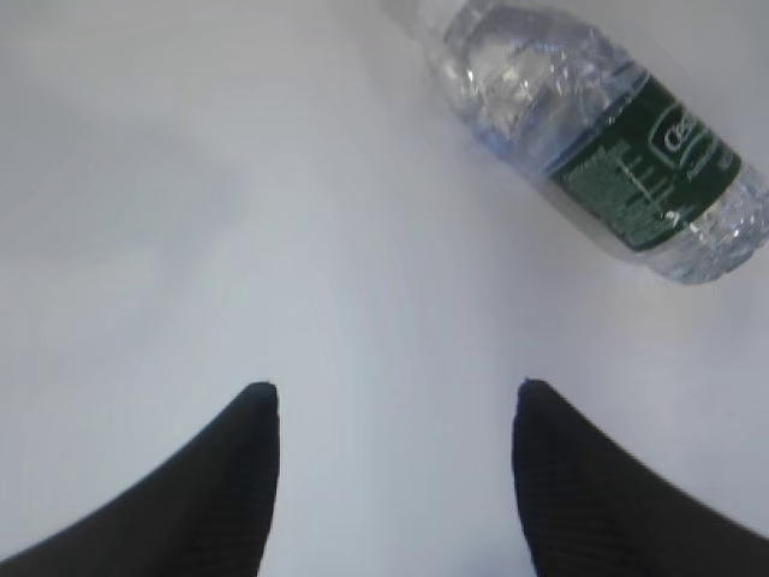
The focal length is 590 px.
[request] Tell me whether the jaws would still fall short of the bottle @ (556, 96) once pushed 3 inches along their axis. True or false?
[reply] true
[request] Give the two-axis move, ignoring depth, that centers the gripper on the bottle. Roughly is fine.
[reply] right: 3 inches; up: 2 inches
